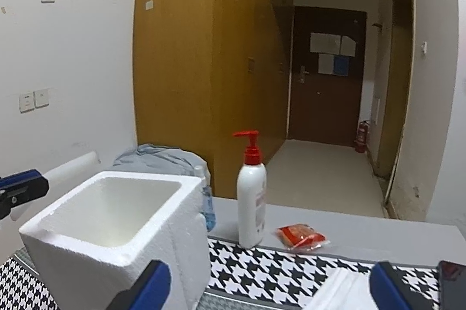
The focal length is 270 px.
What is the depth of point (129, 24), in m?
1.257
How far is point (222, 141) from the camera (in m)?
1.664
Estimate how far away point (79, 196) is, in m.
0.281
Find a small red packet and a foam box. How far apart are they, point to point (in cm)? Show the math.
Small red packet: pixel (298, 238), depth ≈ 45.0 cm
Foam box: pixel (89, 245), depth ≈ 18.6 cm
Offset across the image ≈ 20.7 cm
Depth offset = 45.0 - 18.6 = 26.4 cm
Straight-line distance = √(offset across the image² + depth offset²) = √(20.7² + 26.4²) = 33.5 cm
